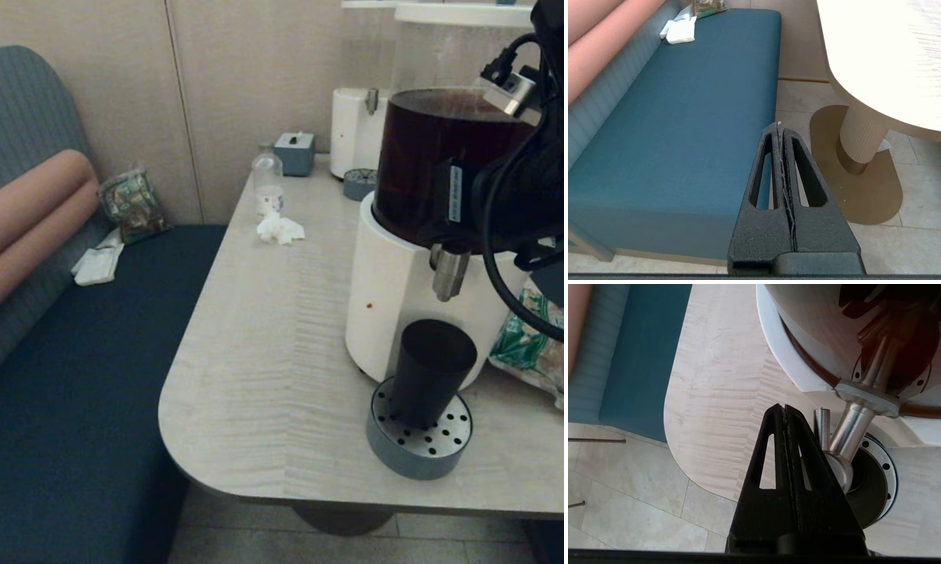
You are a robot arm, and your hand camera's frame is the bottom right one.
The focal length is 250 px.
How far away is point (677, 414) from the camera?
47.5 cm

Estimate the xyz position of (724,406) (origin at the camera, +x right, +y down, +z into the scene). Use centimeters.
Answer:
(-5.2, -3.0, 43.6)

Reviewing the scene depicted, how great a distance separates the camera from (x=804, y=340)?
123 mm

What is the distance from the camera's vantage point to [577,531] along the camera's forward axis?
167.5cm

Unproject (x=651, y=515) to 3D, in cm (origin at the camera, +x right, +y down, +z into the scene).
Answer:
(-58.5, 51.9, 142.0)

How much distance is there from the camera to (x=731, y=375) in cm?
43.7

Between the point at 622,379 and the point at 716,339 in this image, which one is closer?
the point at 716,339

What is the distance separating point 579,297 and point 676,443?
718 millimetres

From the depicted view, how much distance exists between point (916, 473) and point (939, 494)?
3.3cm

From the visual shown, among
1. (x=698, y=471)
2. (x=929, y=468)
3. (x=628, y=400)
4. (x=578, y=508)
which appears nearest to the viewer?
(x=929, y=468)

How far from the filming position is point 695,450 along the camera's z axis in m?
0.453

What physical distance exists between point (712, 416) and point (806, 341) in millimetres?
338

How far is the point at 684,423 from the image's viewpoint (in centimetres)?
46.7

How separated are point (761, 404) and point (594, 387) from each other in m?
0.857

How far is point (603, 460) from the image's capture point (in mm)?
1613

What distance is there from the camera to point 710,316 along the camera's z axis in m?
0.466

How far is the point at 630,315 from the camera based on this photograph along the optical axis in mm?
989

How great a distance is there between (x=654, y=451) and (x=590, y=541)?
2.604 feet

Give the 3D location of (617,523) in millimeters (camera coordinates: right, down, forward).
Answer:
(-836, 606, 1528)

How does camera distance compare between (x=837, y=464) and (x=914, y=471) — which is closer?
(x=837, y=464)

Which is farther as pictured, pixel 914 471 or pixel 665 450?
pixel 665 450

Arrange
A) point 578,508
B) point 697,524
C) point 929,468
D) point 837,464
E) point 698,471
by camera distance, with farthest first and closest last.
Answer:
point 578,508 → point 697,524 → point 698,471 → point 929,468 → point 837,464

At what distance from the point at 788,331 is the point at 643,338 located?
95.4cm
